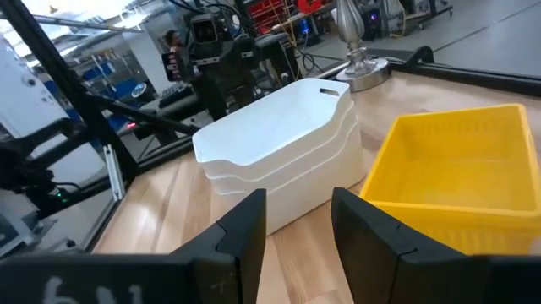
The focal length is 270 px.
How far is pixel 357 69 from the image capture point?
67.1 centimetres

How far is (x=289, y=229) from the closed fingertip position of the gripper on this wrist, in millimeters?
241

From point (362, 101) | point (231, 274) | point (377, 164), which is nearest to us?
point (231, 274)

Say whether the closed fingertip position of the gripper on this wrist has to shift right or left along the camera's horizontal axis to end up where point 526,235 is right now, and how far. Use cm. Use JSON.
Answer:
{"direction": "right", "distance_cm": 14.8}

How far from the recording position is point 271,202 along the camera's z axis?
32.6 centimetres

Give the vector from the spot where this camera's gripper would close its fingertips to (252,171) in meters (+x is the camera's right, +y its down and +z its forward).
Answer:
(-0.032, 0.001, 0.198)

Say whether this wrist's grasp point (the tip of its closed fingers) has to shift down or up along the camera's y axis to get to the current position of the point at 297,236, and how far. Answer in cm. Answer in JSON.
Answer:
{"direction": "down", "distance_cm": 8.0}

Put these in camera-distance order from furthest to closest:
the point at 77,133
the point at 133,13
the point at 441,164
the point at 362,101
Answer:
the point at 133,13, the point at 77,133, the point at 362,101, the point at 441,164

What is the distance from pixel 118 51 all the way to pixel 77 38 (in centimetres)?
47.0

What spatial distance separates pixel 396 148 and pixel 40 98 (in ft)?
11.614

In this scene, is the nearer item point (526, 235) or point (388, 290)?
point (388, 290)

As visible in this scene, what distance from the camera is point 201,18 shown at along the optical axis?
1.748 ft

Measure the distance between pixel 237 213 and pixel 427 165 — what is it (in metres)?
0.313

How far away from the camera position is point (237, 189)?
1.037 feet

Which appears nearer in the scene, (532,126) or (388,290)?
(388,290)

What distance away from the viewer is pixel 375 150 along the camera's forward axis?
0.404 meters

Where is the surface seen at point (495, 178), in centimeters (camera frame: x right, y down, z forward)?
(22.6, 2.5, 27.1)

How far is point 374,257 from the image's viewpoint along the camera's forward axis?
7.0cm

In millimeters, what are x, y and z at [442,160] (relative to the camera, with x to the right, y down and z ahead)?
(202, 8, 319)

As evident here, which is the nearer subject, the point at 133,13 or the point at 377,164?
the point at 377,164

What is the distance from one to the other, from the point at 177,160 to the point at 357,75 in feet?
1.698

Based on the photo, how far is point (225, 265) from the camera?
0.049m

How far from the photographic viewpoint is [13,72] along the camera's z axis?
8.542 feet

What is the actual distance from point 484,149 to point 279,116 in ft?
0.887

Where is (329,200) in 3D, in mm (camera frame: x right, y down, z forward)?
(76, 62, 356)

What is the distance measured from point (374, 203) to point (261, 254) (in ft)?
0.529

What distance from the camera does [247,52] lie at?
1.916ft
